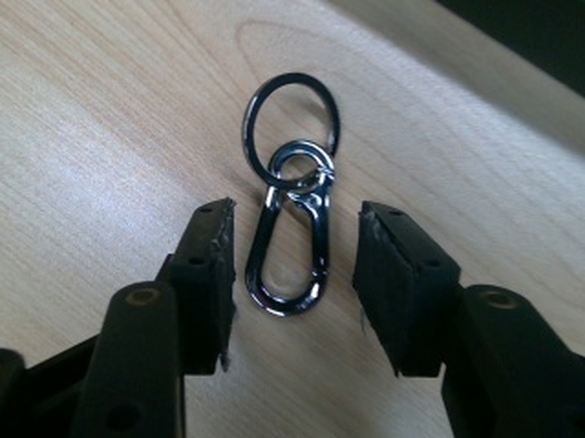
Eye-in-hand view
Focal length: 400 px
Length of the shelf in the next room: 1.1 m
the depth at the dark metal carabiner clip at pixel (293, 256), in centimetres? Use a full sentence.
Measured from the camera, the dark metal carabiner clip at pixel (293, 256) is 11.6 cm away.

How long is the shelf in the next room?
The shelf in the next room is 1.1 m long.

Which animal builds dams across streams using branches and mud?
The beaver.

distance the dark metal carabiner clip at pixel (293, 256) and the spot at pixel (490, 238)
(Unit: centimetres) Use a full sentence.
From the dark metal carabiner clip at pixel (293, 256) to the spot at pixel (490, 238) it is 5.5 cm.

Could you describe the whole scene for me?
A shiny dark metal carabiner clip with a round split ring looped through its top lies on a pale wood-grain surface. Two black gripper fingers reach in from the bottom, one on either side of the clip. The top right corner of the view is dark.

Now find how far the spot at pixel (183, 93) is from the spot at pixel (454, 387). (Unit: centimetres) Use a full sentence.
The spot at pixel (183, 93) lies at a distance from the spot at pixel (454, 387) of about 9.9 cm.

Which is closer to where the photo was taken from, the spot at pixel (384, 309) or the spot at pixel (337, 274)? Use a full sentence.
Looking at the spot at pixel (384, 309) and the spot at pixel (337, 274), the camera sits closer to the spot at pixel (384, 309).

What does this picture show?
It shows a shiny metal carabiner with a key ring attached, lying on a light wooden surface between two black gripper fingers.

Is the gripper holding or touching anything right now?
No, nothing.

